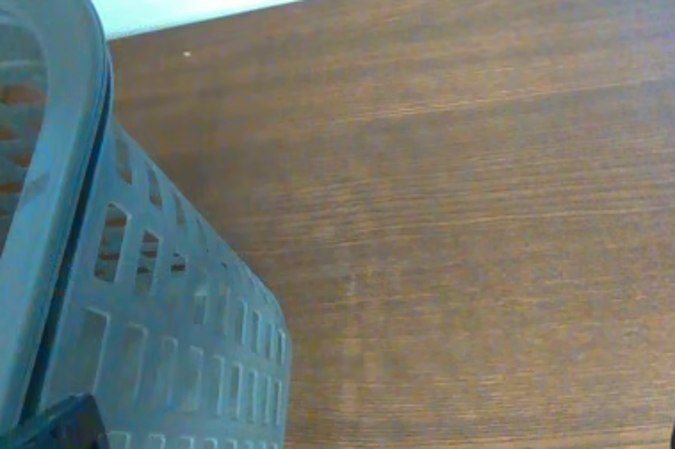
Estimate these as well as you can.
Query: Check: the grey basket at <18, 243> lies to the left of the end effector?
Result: yes
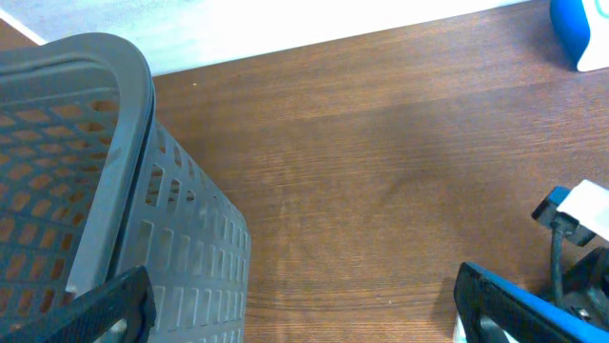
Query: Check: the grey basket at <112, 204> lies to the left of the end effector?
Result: yes
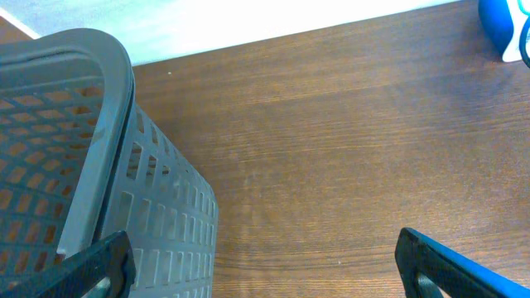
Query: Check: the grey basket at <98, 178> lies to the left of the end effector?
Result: yes
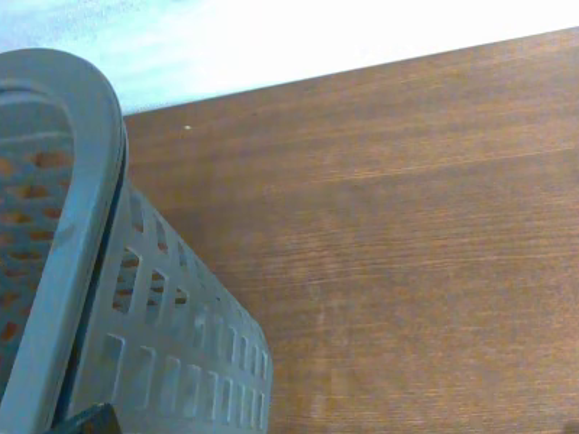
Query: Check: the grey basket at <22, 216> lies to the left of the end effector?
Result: yes
